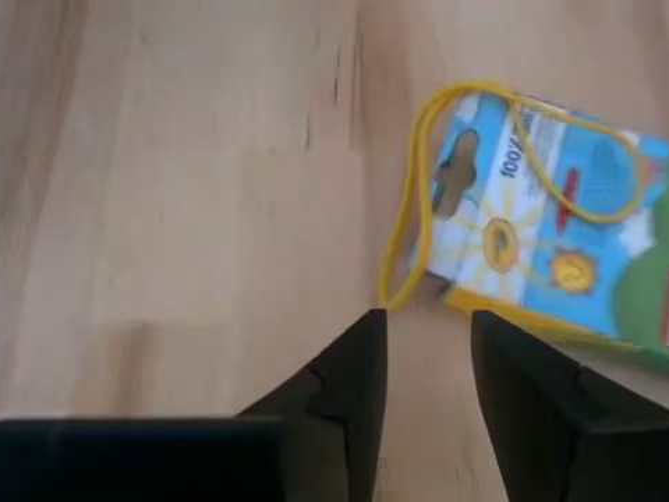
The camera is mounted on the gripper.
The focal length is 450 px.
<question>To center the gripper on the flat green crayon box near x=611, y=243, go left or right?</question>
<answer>right</answer>
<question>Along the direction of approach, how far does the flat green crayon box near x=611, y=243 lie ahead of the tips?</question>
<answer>approx. 3.4 cm</answer>
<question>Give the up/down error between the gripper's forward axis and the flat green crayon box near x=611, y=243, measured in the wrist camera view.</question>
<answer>1.2 cm up</answer>
